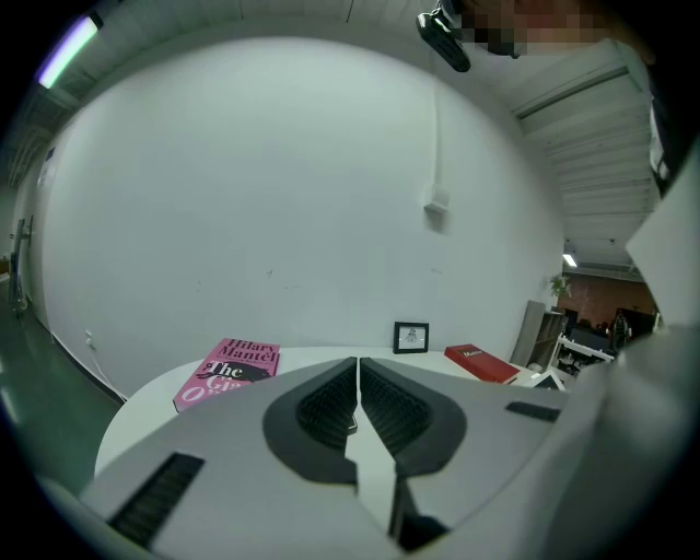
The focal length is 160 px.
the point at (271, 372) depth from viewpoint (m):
0.309
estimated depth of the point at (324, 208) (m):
0.490
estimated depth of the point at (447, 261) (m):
0.611
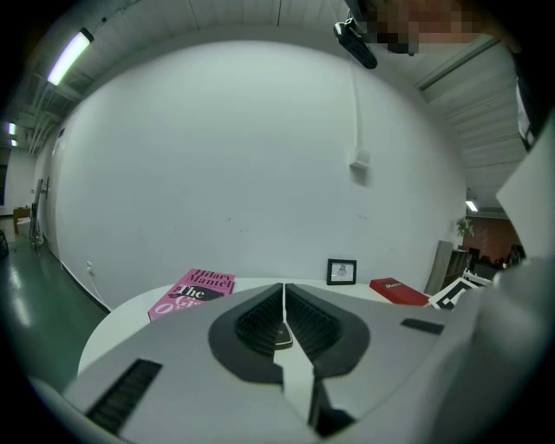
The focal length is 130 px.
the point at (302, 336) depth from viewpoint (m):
0.077
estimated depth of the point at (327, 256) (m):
0.552
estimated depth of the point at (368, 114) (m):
0.520
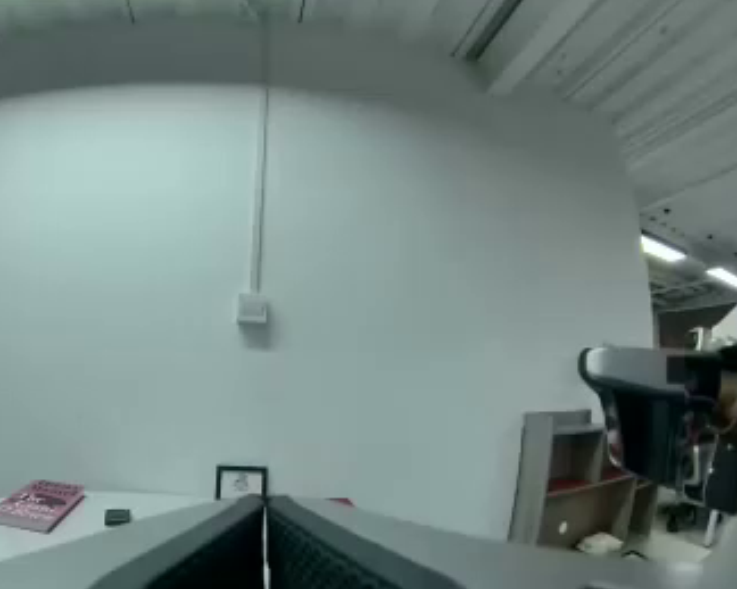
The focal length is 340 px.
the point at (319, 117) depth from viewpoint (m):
1.216
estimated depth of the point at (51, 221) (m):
0.807
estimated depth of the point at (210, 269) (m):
0.972
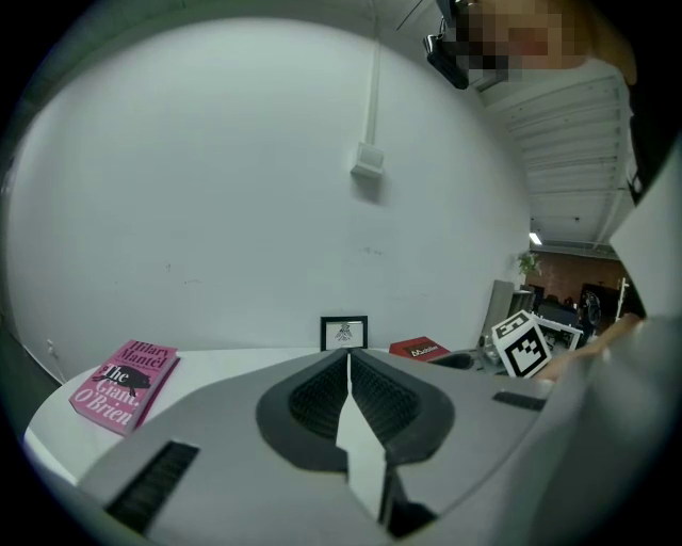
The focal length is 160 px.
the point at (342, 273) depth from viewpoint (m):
0.468
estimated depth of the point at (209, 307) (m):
0.358
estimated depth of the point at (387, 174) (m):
0.468
